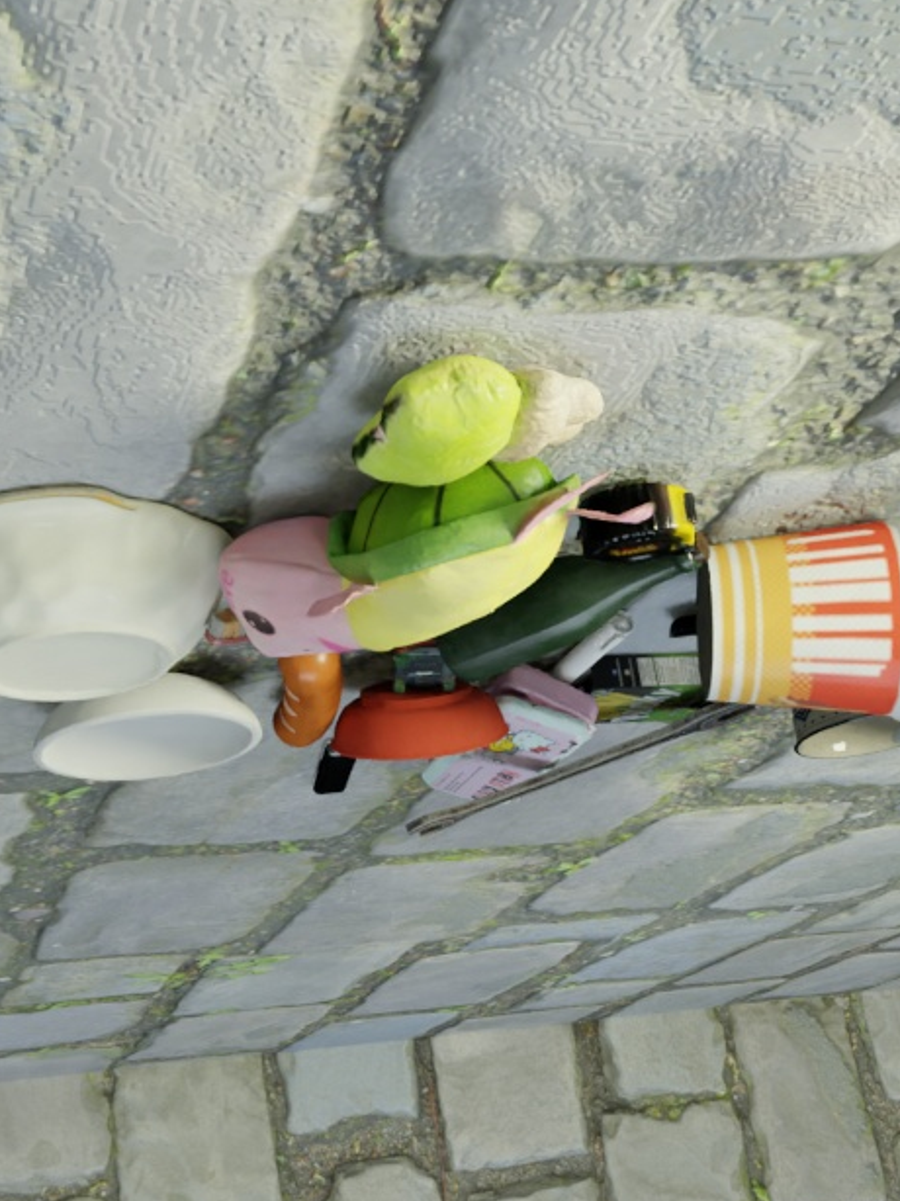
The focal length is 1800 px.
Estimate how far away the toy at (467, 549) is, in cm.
92.5
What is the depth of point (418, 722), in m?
1.196
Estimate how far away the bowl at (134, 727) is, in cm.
118.4
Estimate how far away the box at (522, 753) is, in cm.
132.8
